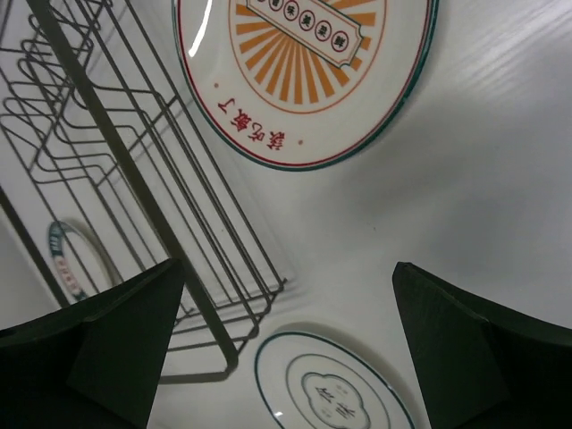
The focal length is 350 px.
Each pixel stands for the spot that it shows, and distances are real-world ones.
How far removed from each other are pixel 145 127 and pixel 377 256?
261 mm

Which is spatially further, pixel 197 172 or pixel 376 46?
pixel 197 172

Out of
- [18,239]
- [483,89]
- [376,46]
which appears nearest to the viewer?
[483,89]

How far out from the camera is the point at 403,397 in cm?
30.6

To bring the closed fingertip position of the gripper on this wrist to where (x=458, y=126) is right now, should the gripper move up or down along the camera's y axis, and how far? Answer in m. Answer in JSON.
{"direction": "up", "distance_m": 0.077}

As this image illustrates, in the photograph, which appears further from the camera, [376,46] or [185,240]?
[185,240]

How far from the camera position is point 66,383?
7.3 centimetres

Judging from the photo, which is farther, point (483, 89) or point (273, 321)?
point (273, 321)

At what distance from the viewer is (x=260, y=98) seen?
0.911 feet

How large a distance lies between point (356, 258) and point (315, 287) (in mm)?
56

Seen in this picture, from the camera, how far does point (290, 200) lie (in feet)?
0.98

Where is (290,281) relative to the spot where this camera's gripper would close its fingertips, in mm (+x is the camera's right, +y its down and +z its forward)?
(1, 37, 183)

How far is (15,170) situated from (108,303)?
0.69 metres

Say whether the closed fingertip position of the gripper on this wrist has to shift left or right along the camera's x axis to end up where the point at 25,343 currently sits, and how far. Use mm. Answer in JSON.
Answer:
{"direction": "left", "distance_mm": 47}

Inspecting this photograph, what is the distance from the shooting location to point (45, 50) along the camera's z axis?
1.386 ft

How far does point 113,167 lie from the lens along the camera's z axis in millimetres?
428

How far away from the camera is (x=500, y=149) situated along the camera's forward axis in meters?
0.20

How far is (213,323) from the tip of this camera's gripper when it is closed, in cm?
10.3

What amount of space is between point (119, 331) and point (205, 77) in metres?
0.25

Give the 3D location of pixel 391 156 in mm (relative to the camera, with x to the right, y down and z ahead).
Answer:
(67, -42, 237)

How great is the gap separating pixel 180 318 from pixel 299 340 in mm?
193

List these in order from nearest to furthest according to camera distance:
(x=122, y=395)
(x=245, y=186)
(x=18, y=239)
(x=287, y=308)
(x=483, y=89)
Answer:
1. (x=122, y=395)
2. (x=483, y=89)
3. (x=245, y=186)
4. (x=287, y=308)
5. (x=18, y=239)

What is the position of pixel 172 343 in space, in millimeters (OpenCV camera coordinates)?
(-175, 183, 512)

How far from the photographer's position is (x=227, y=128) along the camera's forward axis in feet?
0.95

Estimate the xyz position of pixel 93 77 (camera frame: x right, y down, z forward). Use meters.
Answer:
(-0.222, -0.158, 0.388)

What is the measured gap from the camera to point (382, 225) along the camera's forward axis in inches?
10.23

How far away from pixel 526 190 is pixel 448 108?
0.07m
